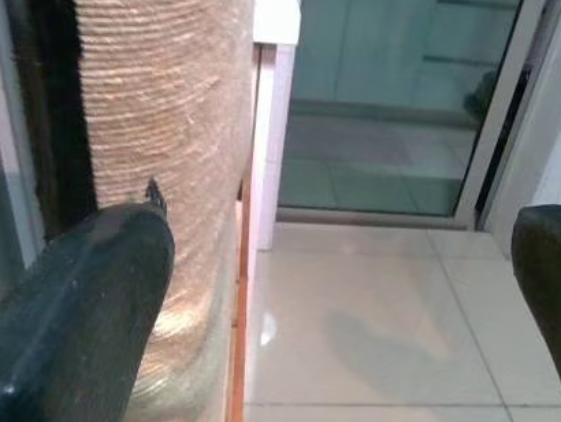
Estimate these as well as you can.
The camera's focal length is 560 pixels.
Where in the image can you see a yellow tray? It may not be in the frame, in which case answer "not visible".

not visible

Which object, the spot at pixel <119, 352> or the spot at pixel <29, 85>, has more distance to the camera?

spot at pixel <29, 85>

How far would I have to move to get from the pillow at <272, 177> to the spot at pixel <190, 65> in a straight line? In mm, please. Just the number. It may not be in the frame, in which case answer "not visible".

not visible

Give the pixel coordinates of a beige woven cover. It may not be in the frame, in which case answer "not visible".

<156, 44>

